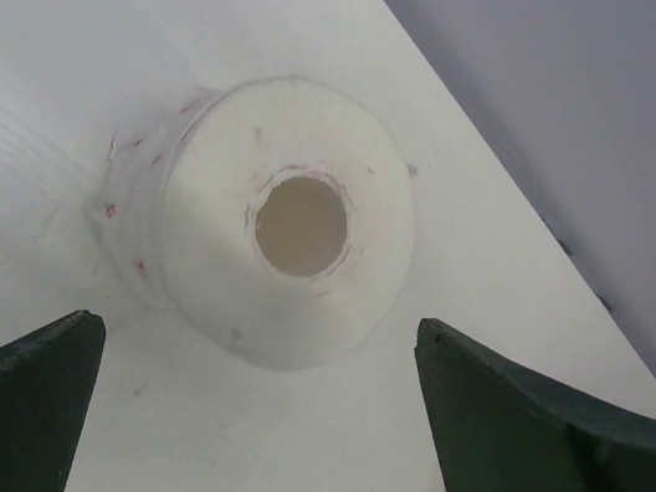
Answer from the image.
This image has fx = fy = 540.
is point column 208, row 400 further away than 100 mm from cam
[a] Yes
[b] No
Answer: a
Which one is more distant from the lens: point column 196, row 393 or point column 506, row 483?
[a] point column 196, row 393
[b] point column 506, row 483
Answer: a
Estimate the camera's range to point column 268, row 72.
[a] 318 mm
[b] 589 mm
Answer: a
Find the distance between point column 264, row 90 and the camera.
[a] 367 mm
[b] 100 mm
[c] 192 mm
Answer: c
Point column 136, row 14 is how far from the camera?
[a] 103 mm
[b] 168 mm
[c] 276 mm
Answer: c
